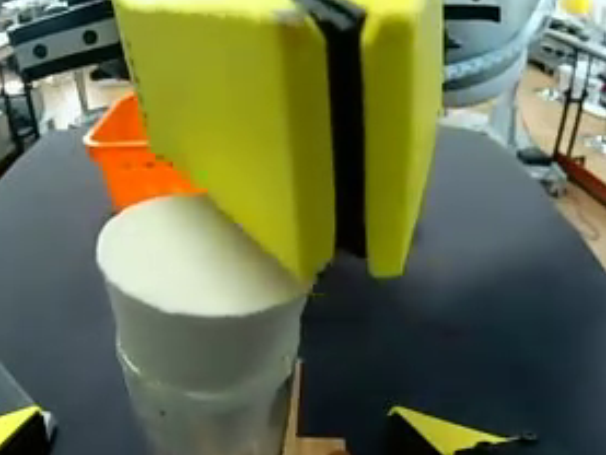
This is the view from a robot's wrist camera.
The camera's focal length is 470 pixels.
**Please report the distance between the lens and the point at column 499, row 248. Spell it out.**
Four hundred twenty-seven millimetres

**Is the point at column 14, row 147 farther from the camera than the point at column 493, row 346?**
Yes

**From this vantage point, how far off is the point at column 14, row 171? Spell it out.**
Five hundred twenty-four millimetres

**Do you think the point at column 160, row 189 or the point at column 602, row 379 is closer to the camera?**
The point at column 602, row 379

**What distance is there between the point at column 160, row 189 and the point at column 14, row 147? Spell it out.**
Two thousand three hundred forty millimetres

